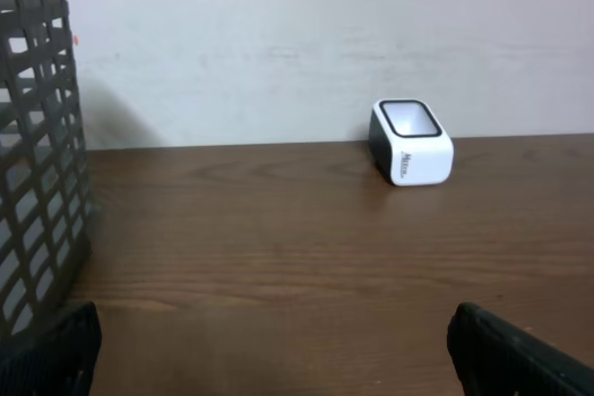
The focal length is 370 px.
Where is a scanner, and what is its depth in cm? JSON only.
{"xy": [412, 141], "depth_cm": 46.4}
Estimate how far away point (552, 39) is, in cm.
56.6
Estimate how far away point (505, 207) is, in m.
0.460
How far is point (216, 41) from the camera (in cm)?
51.1
